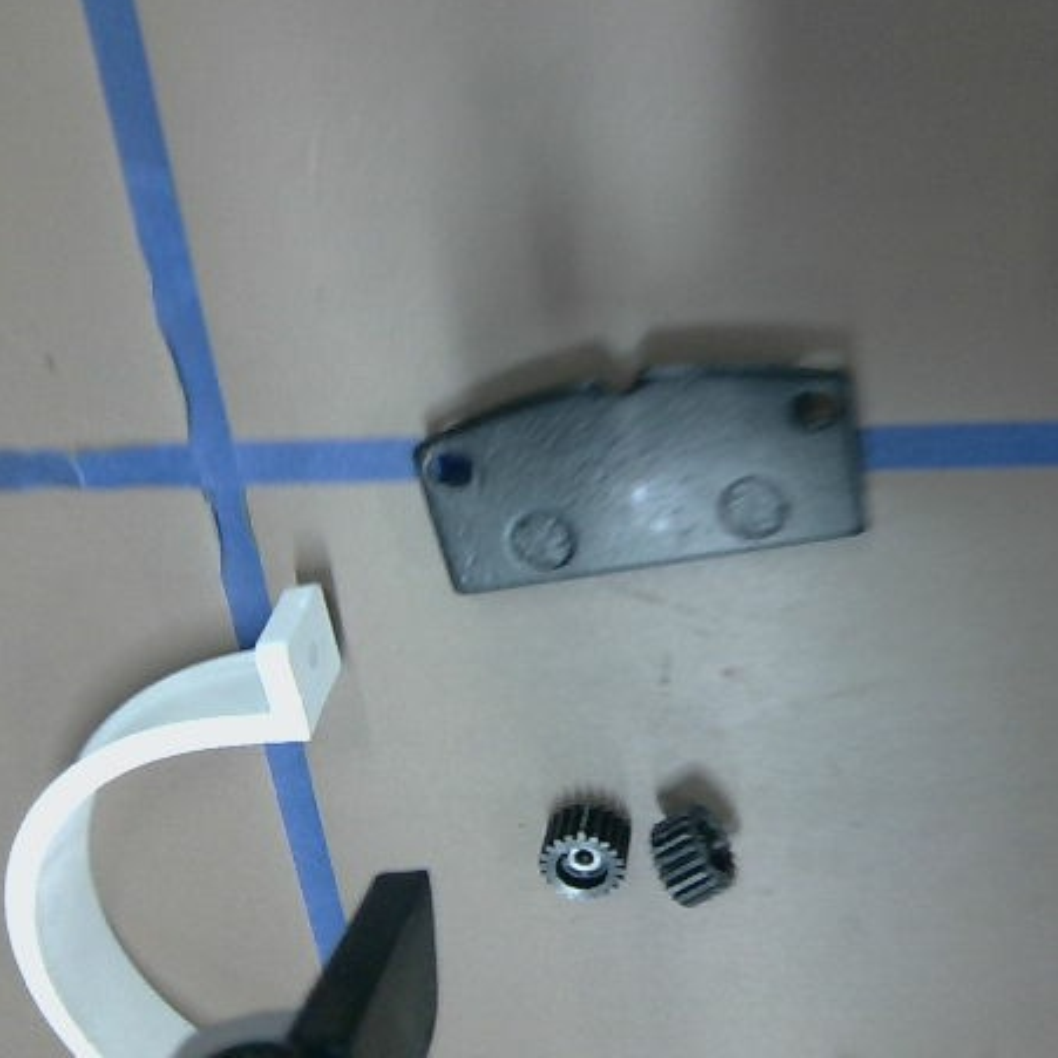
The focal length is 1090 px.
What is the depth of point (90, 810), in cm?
27.9
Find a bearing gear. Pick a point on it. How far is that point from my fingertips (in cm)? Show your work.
Where the fingertips would meet: pixel (759, 889), depth: about 16.0 cm
Bearing gear: pixel (582, 857), depth: about 26.9 cm
Ahead = object depth - fingertip depth = 26.9 - 16.0 = 10.9 cm
Right of the fingertips: about -3.5 cm
Down from the fingertips: about 3.1 cm
Distance = sqrt(ahead^2 + right^2 + down^2) = sqrt(10.9^2 + (-3.5)^2 + 3.1^2) = 11.9 cm
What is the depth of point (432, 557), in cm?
24.2
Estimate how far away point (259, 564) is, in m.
0.245
